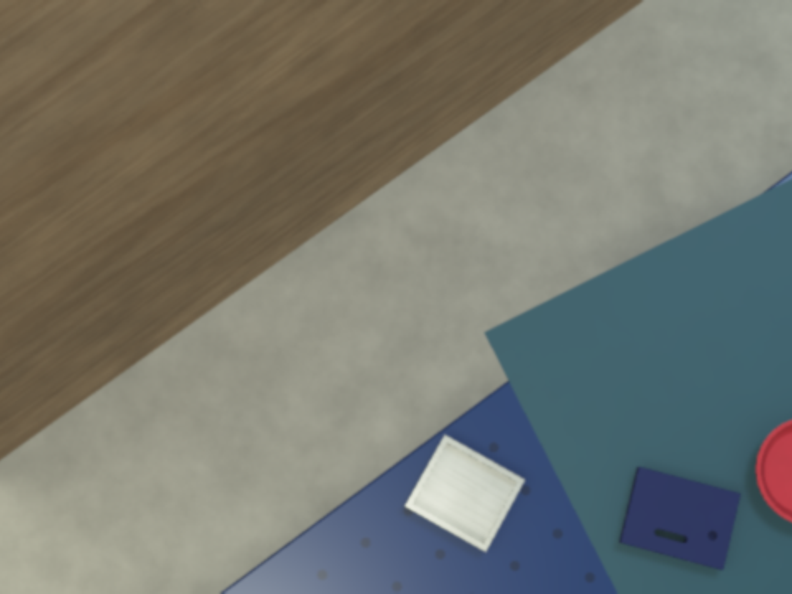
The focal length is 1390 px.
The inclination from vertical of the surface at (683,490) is 90°.
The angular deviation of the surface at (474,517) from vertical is 90°.
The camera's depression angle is 81°.
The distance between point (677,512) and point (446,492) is 0.184 m.
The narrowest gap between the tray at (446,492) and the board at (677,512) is 0.085 m.
